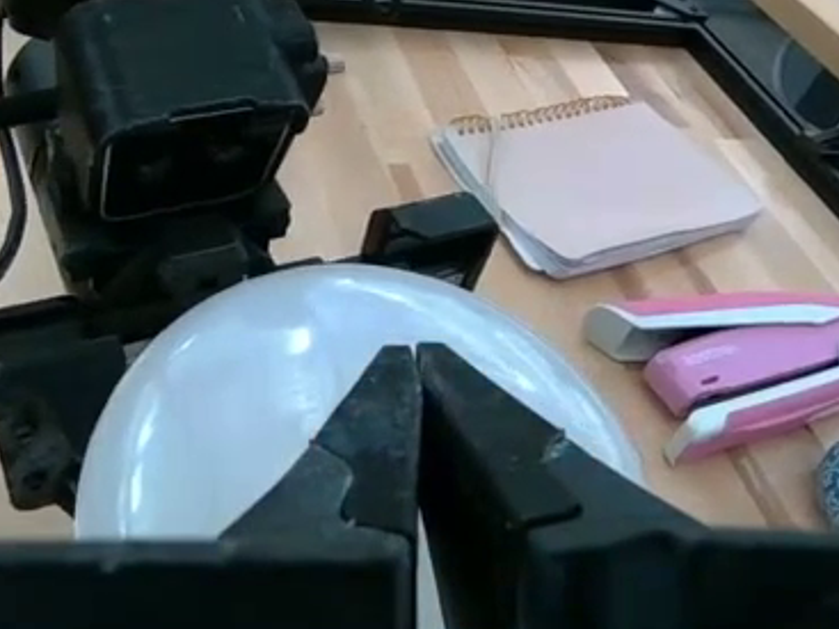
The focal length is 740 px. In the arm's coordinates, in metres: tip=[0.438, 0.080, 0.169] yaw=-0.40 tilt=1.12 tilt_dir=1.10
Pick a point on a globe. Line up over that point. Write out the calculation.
Globe: at (222, 392)
Where the gripper would land: below the picture
Error right in the picture ≈ -0.029 m
Error up in the picture ≈ 0.006 m
Picture right, in the arm's axes = (cos(yaw), sin(yaw)) = (cos(-0.40), sin(-0.40)) = (0.921, -0.389)
Picture up, in the arm's axes = (-sin(yaw), cos(yaw)) = (0.389, 0.921)
Move = error right × picture right + error up × picture up = -0.029 × (0.921, -0.389) + 0.006 × (0.389, 0.921) = (-0.024, 0.017) m
Goal = tip + move = (0.438, 0.080) + (-0.024, 0.017) = (0.414, 0.097) m
Length of the move = √((-0.024)² + 0.017²) = 0.029 m
Lined up already (within 0.02 m)? 0.029 ≥ 0.02, so no
